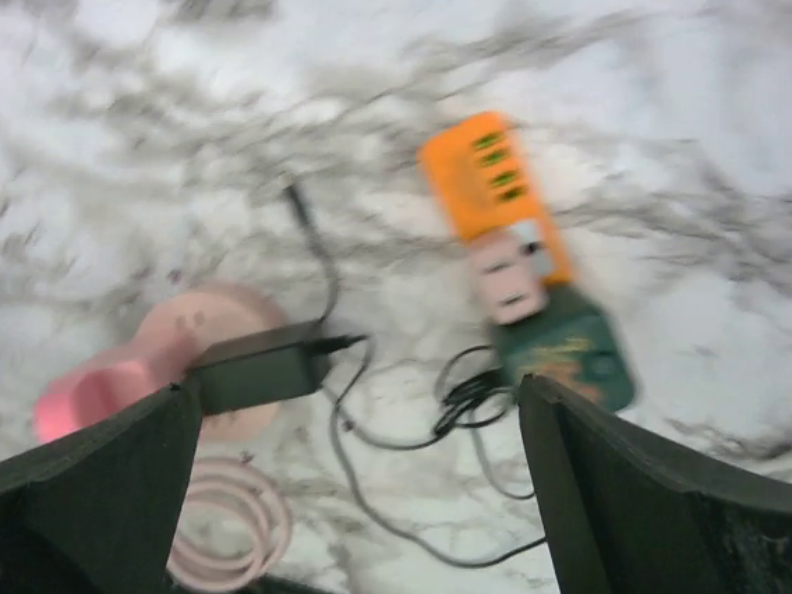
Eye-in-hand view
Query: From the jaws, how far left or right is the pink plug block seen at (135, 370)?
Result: Left 11.7 centimetres
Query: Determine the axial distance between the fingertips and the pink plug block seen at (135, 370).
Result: 7.3 centimetres
